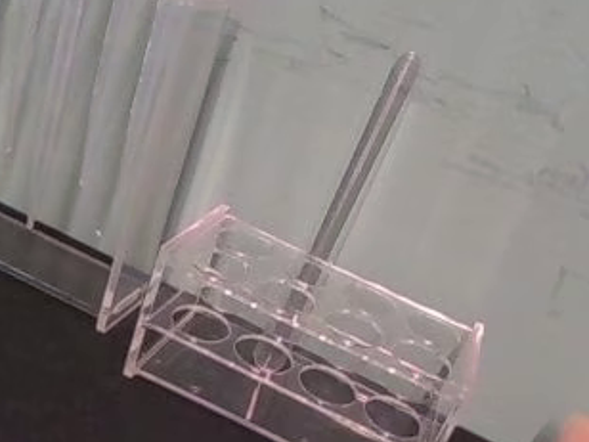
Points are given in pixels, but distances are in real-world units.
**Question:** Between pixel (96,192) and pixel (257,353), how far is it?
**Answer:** 0.143 m.

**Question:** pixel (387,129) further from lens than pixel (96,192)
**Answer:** No.

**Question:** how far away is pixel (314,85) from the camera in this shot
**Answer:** 0.399 m.

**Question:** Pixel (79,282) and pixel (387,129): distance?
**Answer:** 0.188 m.

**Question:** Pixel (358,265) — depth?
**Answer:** 0.419 m.

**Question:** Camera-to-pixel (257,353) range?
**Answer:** 0.400 m.

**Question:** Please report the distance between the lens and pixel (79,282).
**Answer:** 0.419 m.

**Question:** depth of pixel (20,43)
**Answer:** 0.438 m.

